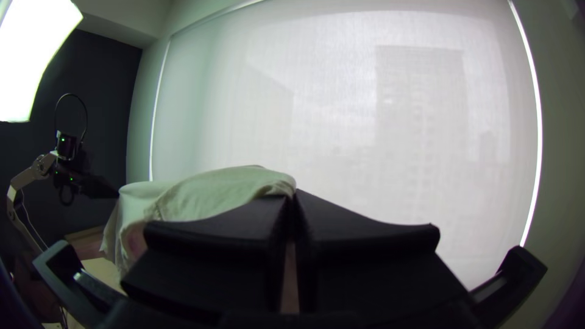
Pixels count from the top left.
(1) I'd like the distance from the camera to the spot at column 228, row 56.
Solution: About 0.842 metres
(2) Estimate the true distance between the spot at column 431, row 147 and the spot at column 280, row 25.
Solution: About 0.686 metres
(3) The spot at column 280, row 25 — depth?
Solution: About 0.737 metres
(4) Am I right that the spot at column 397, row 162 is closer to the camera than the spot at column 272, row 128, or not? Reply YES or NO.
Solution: YES
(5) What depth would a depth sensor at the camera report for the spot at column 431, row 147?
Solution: About 0.496 metres
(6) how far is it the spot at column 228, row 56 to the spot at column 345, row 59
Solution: About 0.509 metres
